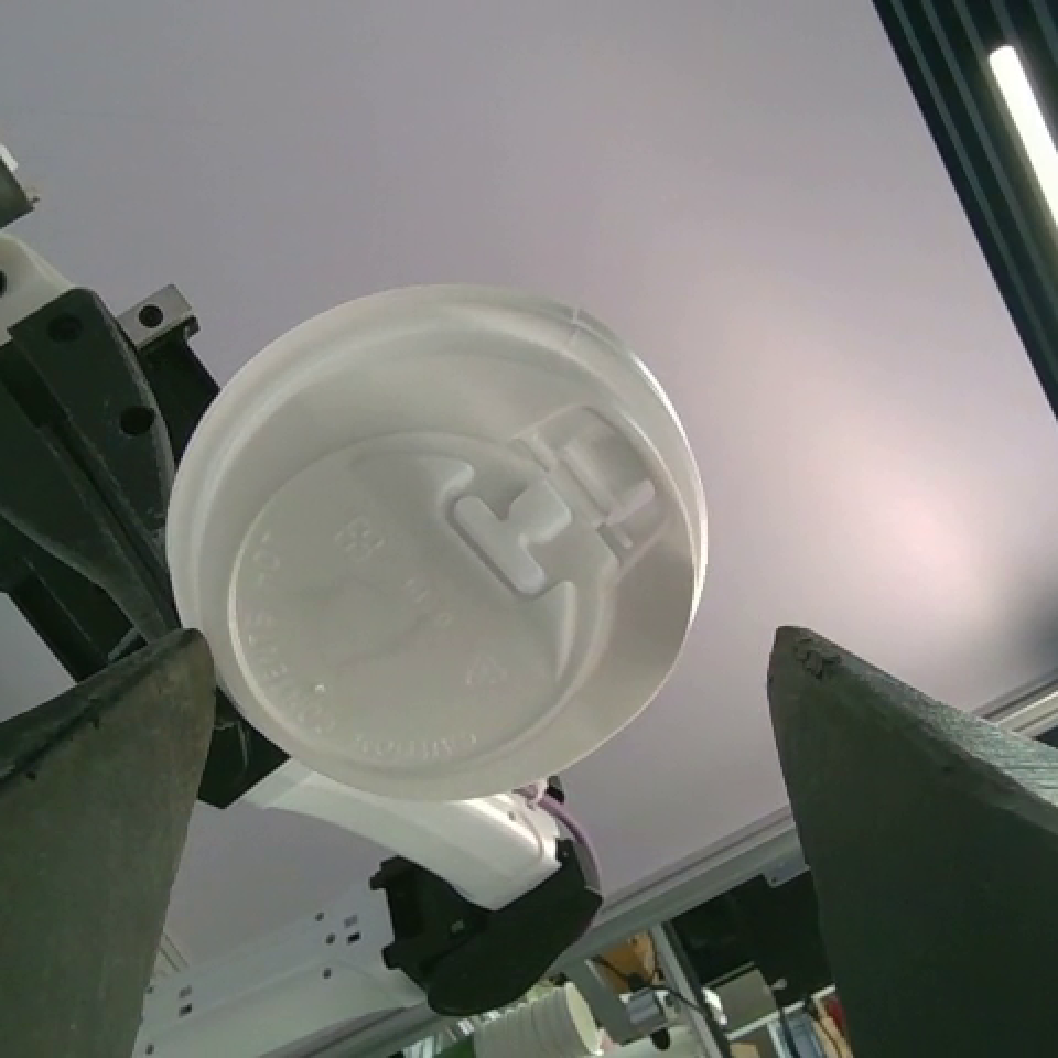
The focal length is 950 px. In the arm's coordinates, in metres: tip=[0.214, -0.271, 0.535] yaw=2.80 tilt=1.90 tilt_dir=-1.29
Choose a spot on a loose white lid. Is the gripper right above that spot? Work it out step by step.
Loose white lid: pixel (430, 552)
Spot straight below the gripper: (488, 645)
Offset right in the image ≈ -0.018 m
Offset up in the image ≈ -0.004 m
Image right, in the arm's axes = (cos(yaw), sin(yaw)) = (cos(2.80), sin(2.80)) = (-0.942, 0.335)
Image up, in the arm's axes = (-sin(yaw), cos(yaw)) = (-0.335, -0.942)
Move = offset right × image right + offset up × image up = -0.018 × (-0.942, 0.335) + (-0.004) × (-0.335, -0.942) = (0.018, -0.002) m
Target = tip + move = (0.214, -0.271) + (0.018, -0.002) = (0.232, -0.273) m
Length of the move = √(0.018² + (-0.002)²) = 0.018 m
Lined up (within 0.02 m)? 0.018 < 0.02, so yes
